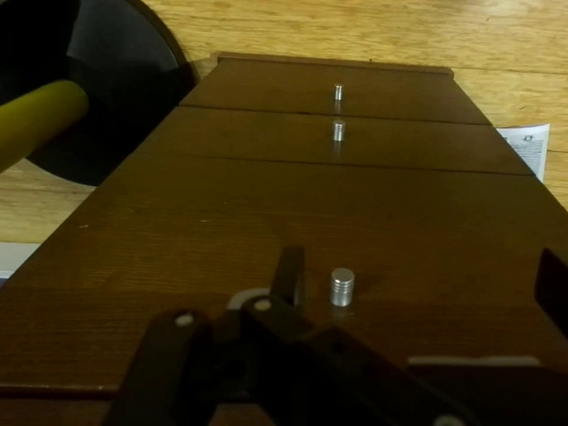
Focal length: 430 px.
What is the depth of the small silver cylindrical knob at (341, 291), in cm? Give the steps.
Real size: about 2.0 cm
Endpoints: (340, 307), (343, 268)
Size in pixels = sqrt((343 - 340)^2 + (307 - 268)^2) = 39 px
Depth = focal length * real size / size in pixels = 430 * 2.0 / 39 = 22.1 cm
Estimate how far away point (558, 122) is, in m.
0.76
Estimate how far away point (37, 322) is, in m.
0.20
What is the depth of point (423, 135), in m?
0.44
